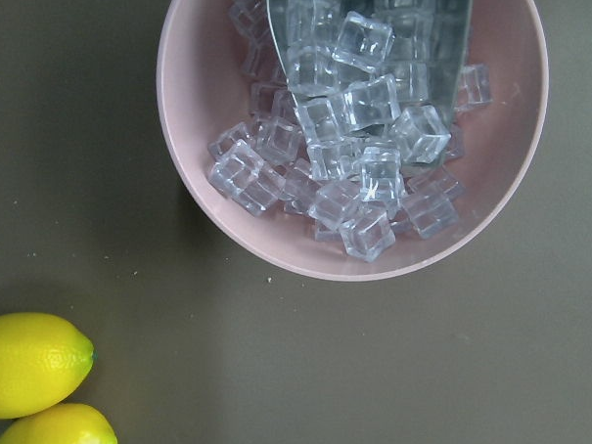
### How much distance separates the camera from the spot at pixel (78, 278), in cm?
33.9 centimeters.

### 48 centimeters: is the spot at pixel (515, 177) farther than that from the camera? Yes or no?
No.

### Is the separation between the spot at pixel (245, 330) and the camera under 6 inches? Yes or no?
No.

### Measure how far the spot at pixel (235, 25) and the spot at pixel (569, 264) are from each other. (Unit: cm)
30.4 centimeters.

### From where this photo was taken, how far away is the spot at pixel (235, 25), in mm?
276 millimeters.

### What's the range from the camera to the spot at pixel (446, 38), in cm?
23.5 centimeters.

